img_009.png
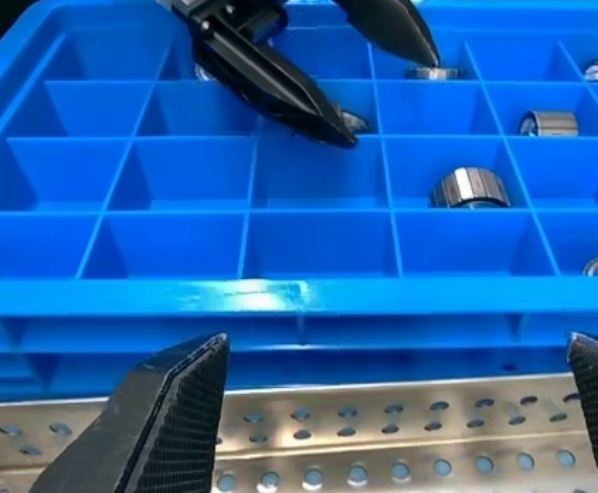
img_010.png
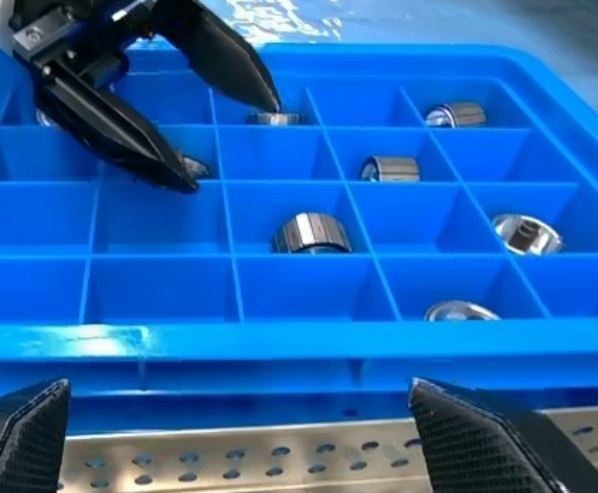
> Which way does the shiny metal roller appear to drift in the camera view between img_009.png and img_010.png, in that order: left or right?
left
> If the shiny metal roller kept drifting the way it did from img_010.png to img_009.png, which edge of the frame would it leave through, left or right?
right
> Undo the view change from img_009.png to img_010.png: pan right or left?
left
